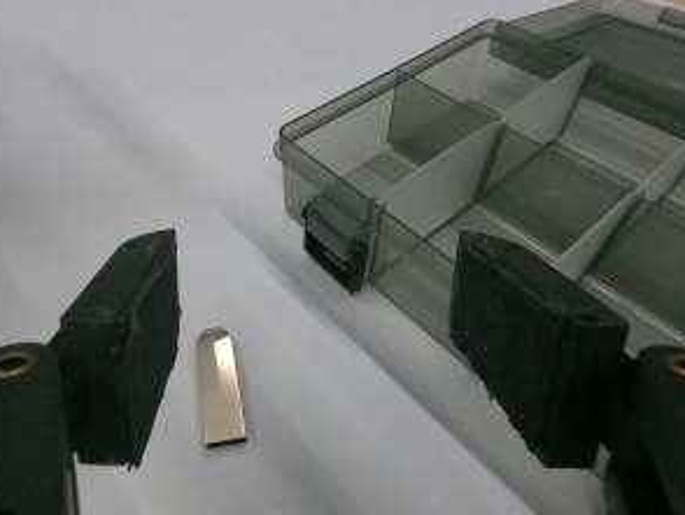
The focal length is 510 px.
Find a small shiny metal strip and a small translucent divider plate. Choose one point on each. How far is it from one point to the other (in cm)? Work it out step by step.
Small shiny metal strip: pixel (222, 415), depth ≈ 15.2 cm
Small translucent divider plate: pixel (562, 136), depth ≈ 23.0 cm
Gap in the image plane ≈ 17.8 cm
Depth gap = 23.0 − 15.2 = 7.8 cm
Distance = √(gap in the image plane² + depth gap²) = √(17.8² + 7.8²) = 19.4 cm
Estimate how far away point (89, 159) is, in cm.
23.8
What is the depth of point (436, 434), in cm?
14.8
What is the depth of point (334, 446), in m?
0.147
